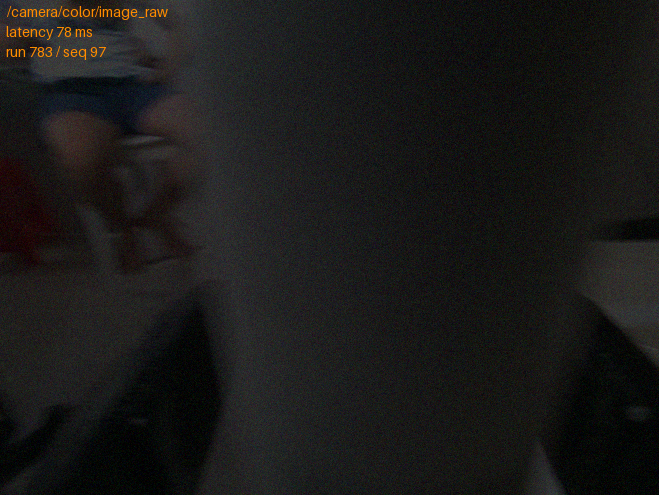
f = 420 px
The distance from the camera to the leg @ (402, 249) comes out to 5.5 cm.
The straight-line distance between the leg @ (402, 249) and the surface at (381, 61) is 2.3 cm.
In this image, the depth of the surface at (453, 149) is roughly 5.3 cm.
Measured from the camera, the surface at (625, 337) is 6.9 cm away.
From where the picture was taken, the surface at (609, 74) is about 5.2 cm away.
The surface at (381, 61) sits 5.0 cm from the camera.
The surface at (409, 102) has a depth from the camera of 5.0 cm.
